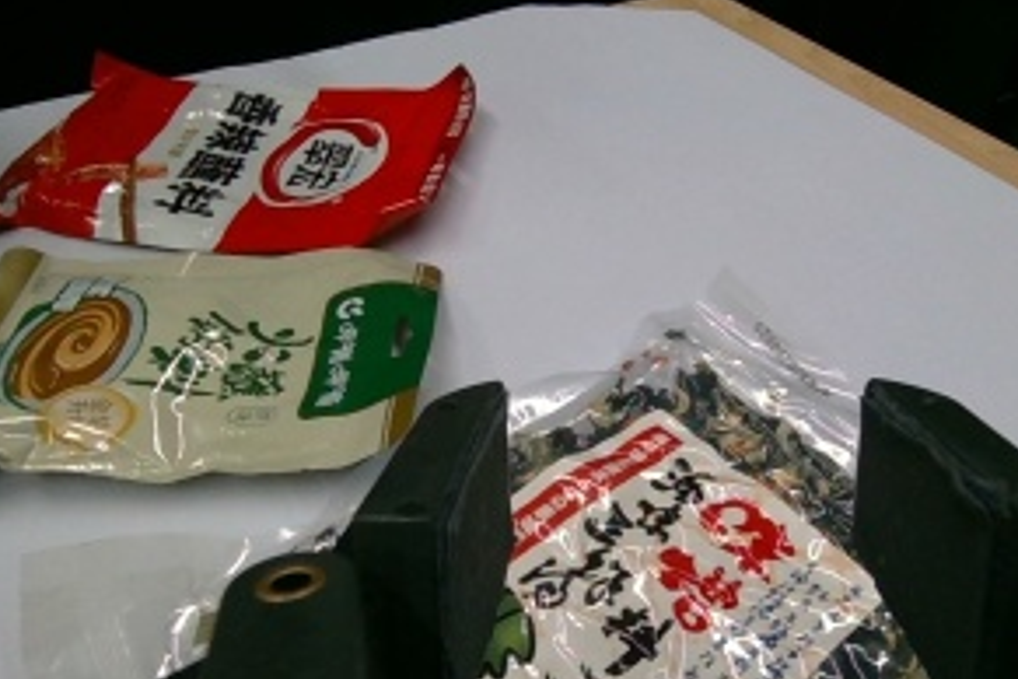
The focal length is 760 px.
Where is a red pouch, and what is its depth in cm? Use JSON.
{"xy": [183, 166], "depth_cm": 38.4}
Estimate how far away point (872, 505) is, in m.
0.09
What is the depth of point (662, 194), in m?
0.40
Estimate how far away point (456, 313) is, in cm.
32.7
